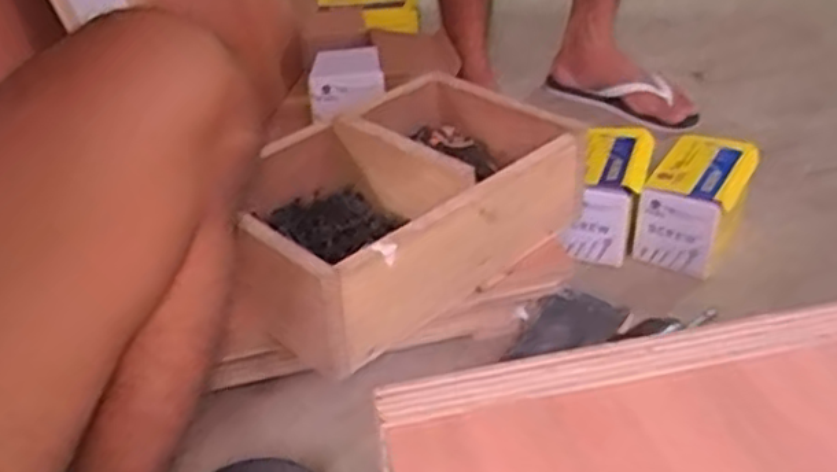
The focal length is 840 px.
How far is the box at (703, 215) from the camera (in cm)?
100.9
